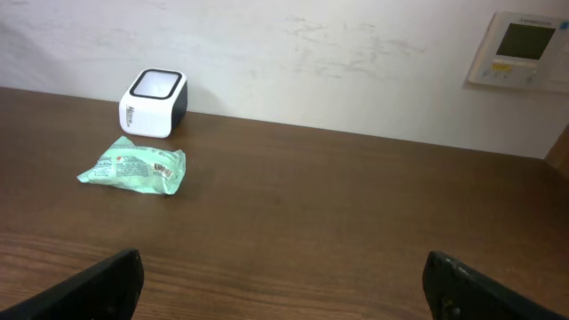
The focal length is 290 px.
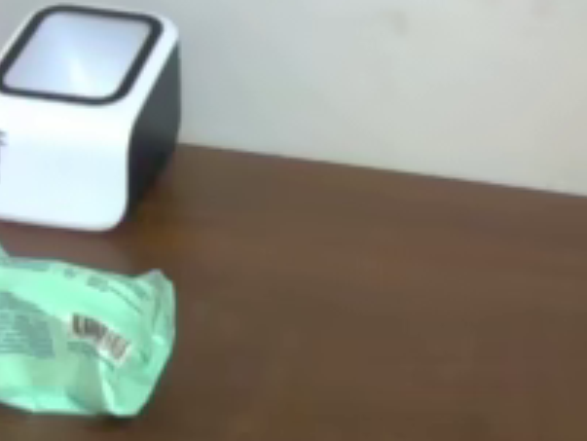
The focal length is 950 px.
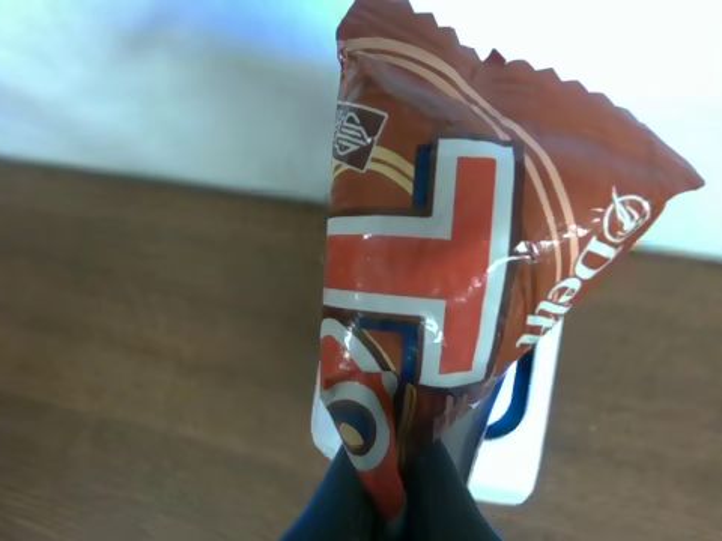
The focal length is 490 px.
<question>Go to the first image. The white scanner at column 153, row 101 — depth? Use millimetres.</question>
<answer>486</answer>
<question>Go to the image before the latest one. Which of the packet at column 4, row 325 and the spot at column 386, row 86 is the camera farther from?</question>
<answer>spot at column 386, row 86</answer>
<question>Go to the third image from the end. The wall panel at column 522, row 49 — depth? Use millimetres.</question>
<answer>512</answer>
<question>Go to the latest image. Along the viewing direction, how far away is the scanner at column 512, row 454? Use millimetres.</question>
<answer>177</answer>
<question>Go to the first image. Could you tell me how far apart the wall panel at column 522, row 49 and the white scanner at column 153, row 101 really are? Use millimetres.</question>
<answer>656</answer>
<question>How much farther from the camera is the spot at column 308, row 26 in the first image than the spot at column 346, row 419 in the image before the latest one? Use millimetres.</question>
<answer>136</answer>
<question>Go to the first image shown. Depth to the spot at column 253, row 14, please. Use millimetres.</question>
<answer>530</answer>
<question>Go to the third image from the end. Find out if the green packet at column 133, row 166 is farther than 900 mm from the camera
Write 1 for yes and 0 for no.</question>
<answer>0</answer>
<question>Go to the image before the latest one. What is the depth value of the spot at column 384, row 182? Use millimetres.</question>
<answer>613</answer>
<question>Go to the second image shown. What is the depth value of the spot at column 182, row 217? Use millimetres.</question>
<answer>561</answer>
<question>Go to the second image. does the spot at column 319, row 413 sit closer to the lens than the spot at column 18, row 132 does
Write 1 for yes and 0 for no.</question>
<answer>1</answer>
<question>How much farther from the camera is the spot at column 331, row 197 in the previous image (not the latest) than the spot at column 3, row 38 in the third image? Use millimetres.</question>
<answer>350</answer>
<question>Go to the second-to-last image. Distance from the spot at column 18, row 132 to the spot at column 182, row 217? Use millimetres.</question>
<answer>94</answer>
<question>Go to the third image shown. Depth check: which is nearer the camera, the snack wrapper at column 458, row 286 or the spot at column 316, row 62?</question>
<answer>snack wrapper at column 458, row 286</answer>
